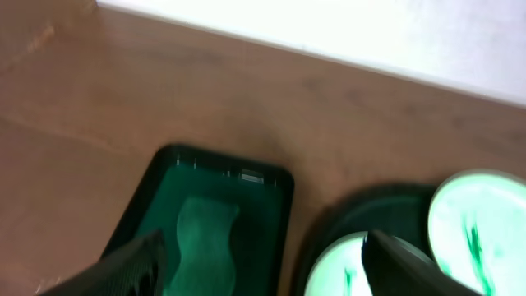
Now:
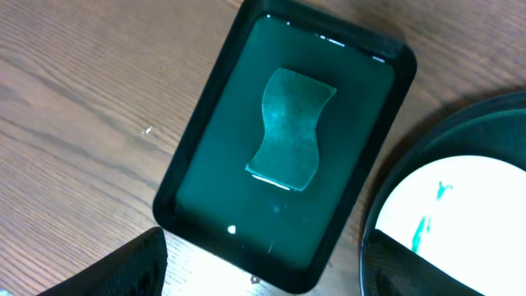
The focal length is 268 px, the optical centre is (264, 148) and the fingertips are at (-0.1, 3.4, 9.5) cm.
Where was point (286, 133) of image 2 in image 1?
[201, 252]
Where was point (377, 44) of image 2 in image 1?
[264, 172]
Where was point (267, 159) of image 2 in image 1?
[185, 281]
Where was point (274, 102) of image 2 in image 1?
[187, 225]
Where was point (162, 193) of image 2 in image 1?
out of view
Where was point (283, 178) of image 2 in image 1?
out of view
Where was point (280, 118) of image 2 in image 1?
[194, 239]
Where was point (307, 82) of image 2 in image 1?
[214, 205]
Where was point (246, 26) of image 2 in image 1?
[159, 173]
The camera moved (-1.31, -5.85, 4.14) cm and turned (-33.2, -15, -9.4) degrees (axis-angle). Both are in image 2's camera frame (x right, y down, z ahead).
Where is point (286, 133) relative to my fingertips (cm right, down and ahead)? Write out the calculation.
In image 1: (201, 252)
Lens distortion: small
Corrected for the turn = (201, 252) rotated by (33.2, 15, 9.4) degrees = (273, 85)
Parallax in y = 85 − 133 = -48 px
Pixels from centre = 85 − 148 = -63 px
Depth = (focal length × move down − pixels from centre × move ahead) ÷ parallax = (268 × (-5.85) − (-63) × 4.14) ÷ (-48) = (-1567.8 − (-260.82)) ÷ (-48) = -1306.98 ÷ (-48) = 27.2 cm
Right of the camera = (x − centre x) × depth ÷ focal length = (286 − 264) × 27.2 ÷ 268 = 2.2 cm
Down from the camera = (y − centre y) × depth ÷ focal length = (133 − 148) × 27.2 ÷ 268 = -1.5 cm
Offset = (right, down, depth) − fingertips = (2.2, -1.5, 27.2) − (-0.1, 3.4, 9.5) = (2.3, -4.9, 17.7) cm
Between the fingers? no
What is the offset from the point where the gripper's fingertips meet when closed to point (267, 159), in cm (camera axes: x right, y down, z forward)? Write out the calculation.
In image 1: (185, 281)
Lens distortion: small
Corrected for the turn = (185, 281) rotated by (33.2, 15, 9.4) degrees = (257, 107)
Parallax in y = 107 − 159 = -52 px
Pixels from centre = 107 − 148 = -41 px
Depth = (focal length × move down − pixels from centre × move ahead) ÷ parallax = (268 × (-5.85) − (-41) × 4.14) ÷ (-52) = (-1567.8 − (-169.74)) ÷ (-52) = -1398.06 ÷ (-52) = 26.9 cm
Right of the camera = (x − centre x) × depth ÷ focal length = (267 − 264) × 26.9 ÷ 268 = 0.3 cm
Down from the camera = (y − centre y) × depth ÷ focal length = (159 − 148) × 26.9 ÷ 268 = 1.1 cm
Offset = (right, down, depth) − fingertips = (0.3, 1.1, 26.9) − (-0.1, 3.4, 9.5) = (0.4, -2.3, 17.4) cm
Between the fingers? no
